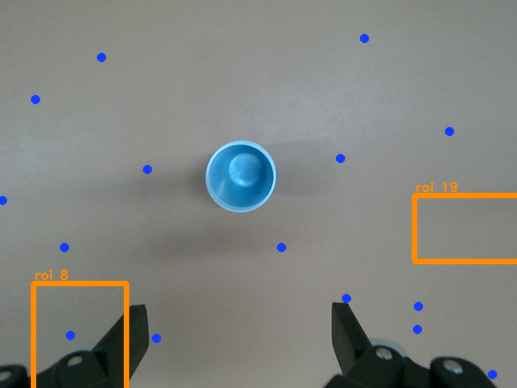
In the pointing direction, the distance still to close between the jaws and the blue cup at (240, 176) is 303 mm.
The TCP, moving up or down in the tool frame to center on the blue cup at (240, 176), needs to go 52 mm up.
